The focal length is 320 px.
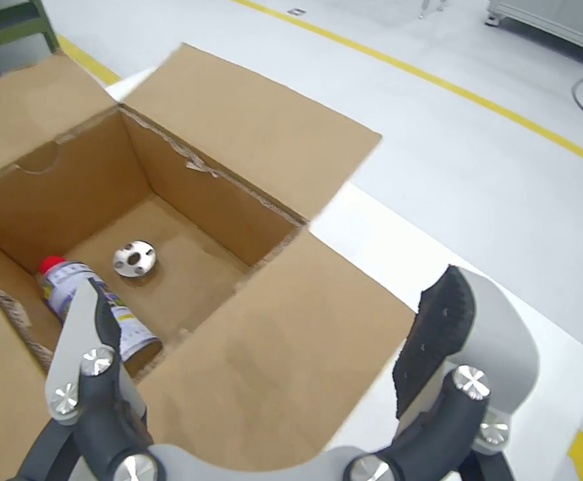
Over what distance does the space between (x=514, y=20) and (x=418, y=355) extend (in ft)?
11.554

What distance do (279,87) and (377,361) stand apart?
0.302m

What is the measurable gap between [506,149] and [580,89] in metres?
0.999

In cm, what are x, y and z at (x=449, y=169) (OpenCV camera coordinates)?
(71.1, -31.9, 148.6)

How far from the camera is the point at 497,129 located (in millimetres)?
1691

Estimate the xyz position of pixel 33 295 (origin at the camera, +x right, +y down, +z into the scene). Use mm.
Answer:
(-282, 60, 314)

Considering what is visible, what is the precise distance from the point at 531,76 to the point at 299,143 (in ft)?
8.091

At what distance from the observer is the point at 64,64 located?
1.277ft

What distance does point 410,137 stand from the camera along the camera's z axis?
1609 millimetres

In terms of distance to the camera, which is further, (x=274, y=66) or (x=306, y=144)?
(x=274, y=66)

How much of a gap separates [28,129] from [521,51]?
2942 millimetres

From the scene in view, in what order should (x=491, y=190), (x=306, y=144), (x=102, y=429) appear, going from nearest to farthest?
1. (x=102, y=429)
2. (x=306, y=144)
3. (x=491, y=190)

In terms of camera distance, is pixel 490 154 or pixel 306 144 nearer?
pixel 306 144

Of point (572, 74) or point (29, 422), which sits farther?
point (572, 74)

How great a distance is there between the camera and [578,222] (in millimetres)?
1355

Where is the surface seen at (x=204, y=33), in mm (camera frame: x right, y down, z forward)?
(-584, -1381, 2122)

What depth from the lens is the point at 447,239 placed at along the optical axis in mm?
1243

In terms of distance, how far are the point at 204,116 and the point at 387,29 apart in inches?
98.10

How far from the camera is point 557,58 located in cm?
223.4

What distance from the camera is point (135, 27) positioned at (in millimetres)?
2125

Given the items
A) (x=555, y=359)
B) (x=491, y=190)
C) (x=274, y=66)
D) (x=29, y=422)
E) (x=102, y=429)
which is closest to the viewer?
(x=102, y=429)

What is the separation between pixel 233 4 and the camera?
243.1 cm

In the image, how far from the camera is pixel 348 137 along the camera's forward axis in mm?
323
